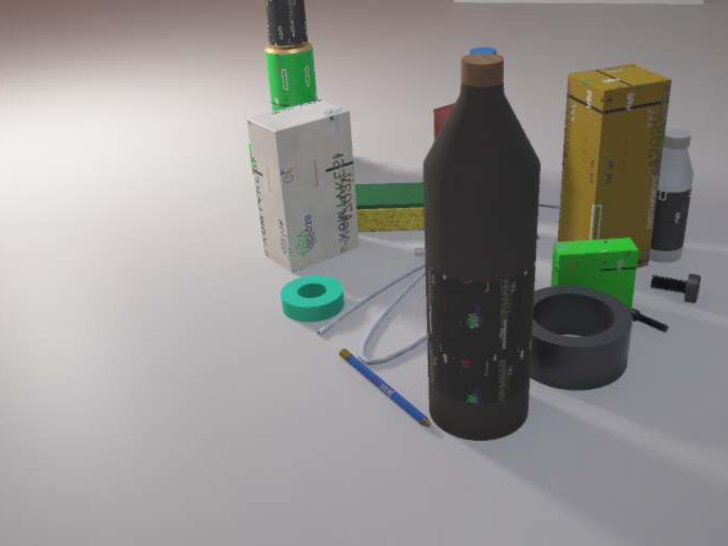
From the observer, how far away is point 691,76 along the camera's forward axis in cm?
155.4

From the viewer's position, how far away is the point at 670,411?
70.2cm

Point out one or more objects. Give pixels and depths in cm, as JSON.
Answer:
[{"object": "bottle", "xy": [672, 197], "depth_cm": 88.9}, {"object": "bolt", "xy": [678, 286], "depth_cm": 84.9}]

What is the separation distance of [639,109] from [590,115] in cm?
4.9

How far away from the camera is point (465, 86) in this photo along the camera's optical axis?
1.880 ft

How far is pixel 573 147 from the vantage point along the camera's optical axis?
34.49 inches

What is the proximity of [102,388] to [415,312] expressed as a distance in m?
0.322

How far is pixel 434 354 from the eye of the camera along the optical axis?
2.198ft

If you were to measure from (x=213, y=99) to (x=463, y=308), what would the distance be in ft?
3.580

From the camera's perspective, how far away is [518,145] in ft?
1.898

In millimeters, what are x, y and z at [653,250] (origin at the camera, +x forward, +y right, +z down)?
(927, 334, -26)

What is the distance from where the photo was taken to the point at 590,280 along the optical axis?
0.818 metres

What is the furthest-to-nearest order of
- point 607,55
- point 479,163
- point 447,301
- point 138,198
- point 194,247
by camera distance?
point 607,55 → point 138,198 → point 194,247 → point 447,301 → point 479,163

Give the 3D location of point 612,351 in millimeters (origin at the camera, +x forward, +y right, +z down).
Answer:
(721, 222, 70)

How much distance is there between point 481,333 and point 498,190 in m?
0.121

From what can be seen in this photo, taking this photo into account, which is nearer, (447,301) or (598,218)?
(447,301)

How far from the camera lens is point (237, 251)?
3.333ft

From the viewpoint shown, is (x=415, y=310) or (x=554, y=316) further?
(x=415, y=310)
